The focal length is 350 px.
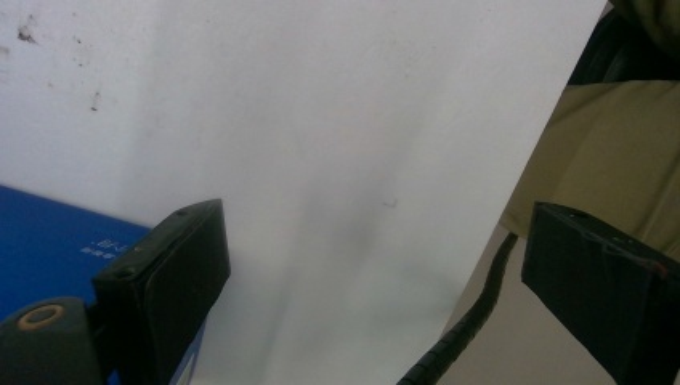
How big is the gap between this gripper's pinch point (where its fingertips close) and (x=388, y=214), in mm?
82

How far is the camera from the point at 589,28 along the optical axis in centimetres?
17.0

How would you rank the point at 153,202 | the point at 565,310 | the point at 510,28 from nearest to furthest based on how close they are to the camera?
1. the point at 565,310
2. the point at 510,28
3. the point at 153,202

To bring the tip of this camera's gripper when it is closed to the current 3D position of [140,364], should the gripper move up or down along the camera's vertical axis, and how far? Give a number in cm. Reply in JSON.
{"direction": "down", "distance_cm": 2.4}

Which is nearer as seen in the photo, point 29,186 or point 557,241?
point 557,241

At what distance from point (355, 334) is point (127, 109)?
18.0cm

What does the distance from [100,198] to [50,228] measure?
2.9 centimetres

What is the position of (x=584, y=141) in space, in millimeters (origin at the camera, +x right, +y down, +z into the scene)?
(216, -45, 305)

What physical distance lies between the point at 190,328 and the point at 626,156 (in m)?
0.36

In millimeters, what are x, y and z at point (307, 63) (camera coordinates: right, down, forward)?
(-16, -64, 171)

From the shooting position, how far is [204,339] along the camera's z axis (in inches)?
8.46

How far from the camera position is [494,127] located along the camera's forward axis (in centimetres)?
18.2

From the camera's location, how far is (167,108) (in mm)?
176

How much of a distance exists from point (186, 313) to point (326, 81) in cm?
13.2

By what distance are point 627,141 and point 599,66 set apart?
134mm

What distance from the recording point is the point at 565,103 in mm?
328

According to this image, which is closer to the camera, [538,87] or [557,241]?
[557,241]

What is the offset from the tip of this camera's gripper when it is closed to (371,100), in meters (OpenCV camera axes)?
(0.006, -0.054, 0.064)

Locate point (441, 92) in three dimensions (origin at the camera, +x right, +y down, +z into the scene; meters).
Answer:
(0.052, -0.051, 0.177)

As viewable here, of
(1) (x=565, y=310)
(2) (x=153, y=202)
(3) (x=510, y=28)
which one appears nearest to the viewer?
(1) (x=565, y=310)

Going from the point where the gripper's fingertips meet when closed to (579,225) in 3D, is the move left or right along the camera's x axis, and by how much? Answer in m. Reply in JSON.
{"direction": "right", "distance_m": 0.044}

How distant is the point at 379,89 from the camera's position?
17.5cm

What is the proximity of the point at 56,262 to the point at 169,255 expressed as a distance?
0.384ft

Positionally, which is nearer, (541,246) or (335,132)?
(541,246)

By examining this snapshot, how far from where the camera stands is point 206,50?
169 mm

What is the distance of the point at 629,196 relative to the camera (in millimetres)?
293

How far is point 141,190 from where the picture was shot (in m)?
0.19
